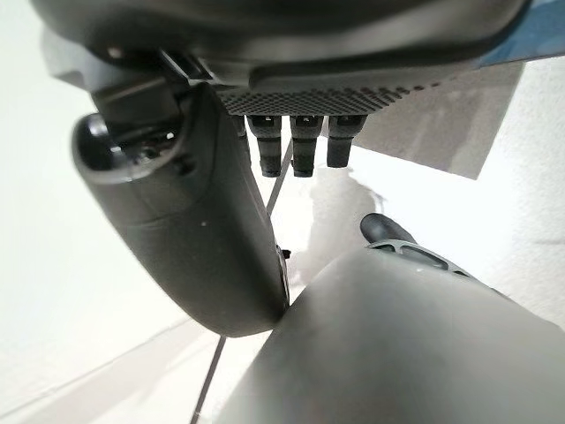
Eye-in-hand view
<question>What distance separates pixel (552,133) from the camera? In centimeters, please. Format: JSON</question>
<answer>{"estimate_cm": 50.7}</answer>
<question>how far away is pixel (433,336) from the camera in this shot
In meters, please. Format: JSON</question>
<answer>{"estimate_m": 0.064}</answer>
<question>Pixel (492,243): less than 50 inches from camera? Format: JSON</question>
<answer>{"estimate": true}</answer>
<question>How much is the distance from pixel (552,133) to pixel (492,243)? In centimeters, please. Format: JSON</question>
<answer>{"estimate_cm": 23.4}</answer>
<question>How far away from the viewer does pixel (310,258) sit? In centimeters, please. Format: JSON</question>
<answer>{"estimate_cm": 70.3}</answer>
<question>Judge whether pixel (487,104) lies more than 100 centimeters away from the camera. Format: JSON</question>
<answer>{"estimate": false}</answer>
